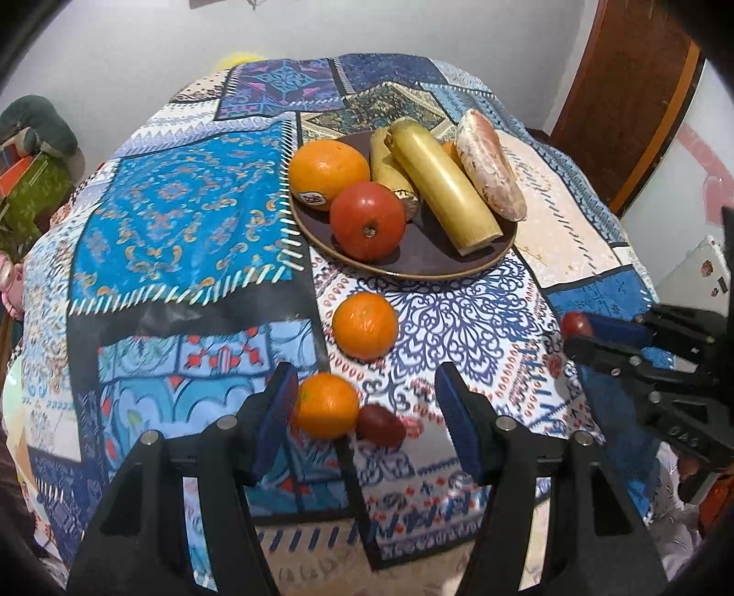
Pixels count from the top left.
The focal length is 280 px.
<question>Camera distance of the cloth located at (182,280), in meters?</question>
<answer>around 0.175 m</answer>
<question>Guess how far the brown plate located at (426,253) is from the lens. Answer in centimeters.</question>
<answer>around 20.0 cm</answer>
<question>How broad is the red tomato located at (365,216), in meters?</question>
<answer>around 0.045 m</answer>
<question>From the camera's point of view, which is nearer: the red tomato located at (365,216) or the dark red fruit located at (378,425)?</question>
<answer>the dark red fruit</answer>
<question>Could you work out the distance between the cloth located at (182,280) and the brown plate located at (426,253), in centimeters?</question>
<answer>around 18.2 cm</answer>
